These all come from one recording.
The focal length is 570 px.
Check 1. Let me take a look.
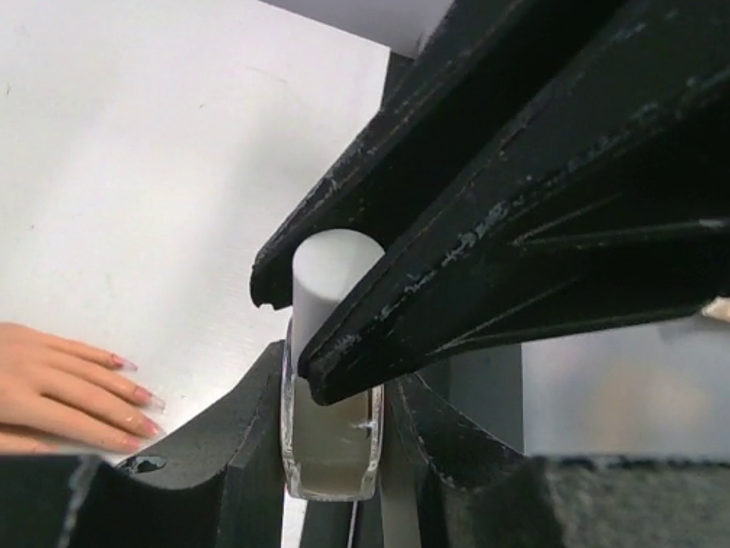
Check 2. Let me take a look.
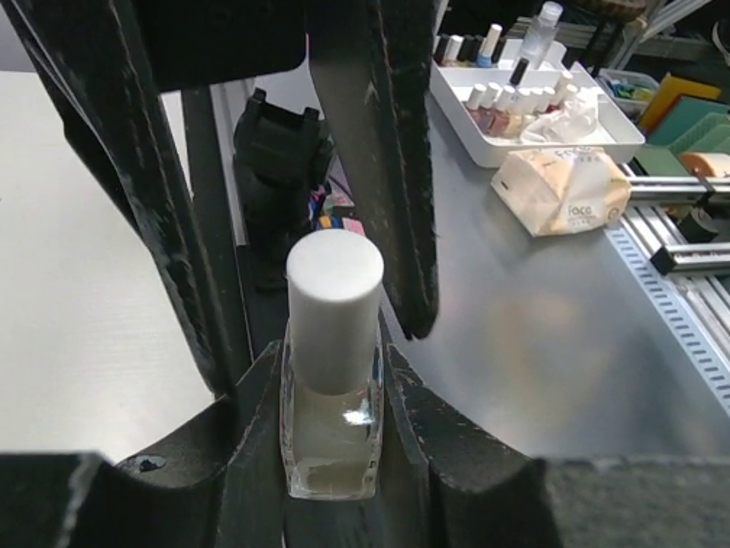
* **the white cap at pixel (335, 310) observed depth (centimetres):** 8.9
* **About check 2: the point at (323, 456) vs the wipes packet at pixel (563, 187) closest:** point at (323, 456)
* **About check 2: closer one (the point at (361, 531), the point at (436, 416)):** point at (436, 416)
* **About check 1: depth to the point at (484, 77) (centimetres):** 8.4
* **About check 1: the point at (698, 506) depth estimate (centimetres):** 3.3
